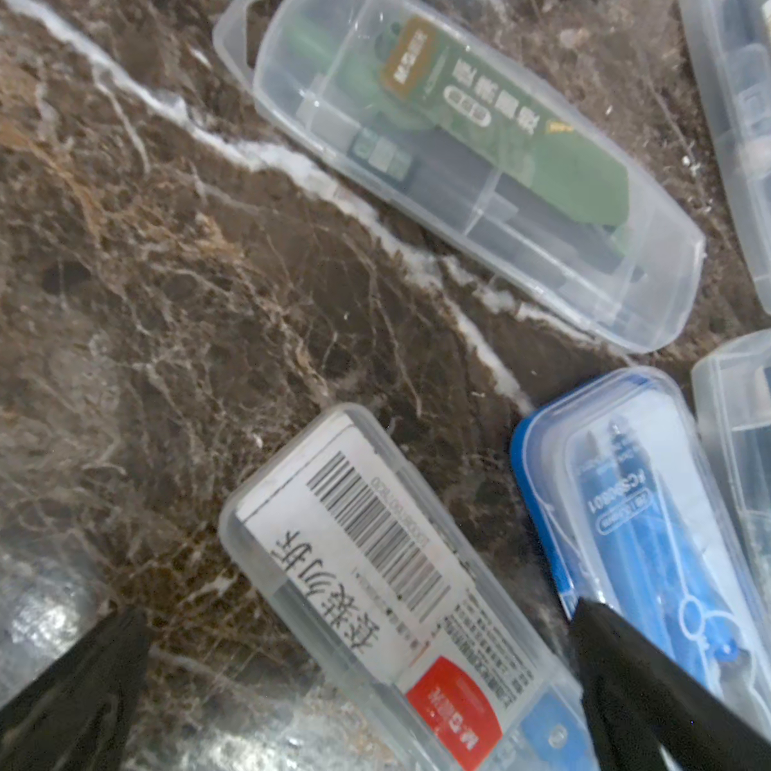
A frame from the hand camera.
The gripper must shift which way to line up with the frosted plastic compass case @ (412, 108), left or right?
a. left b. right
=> b. right
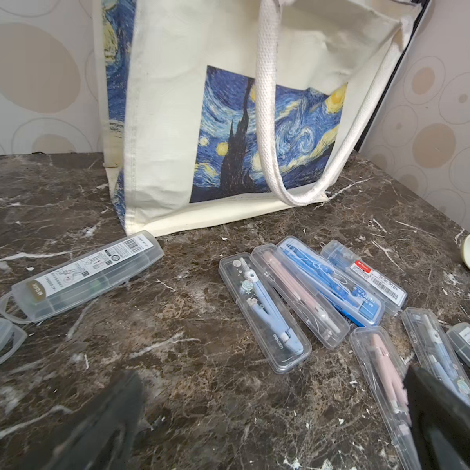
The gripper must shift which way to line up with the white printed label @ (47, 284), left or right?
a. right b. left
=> b. left
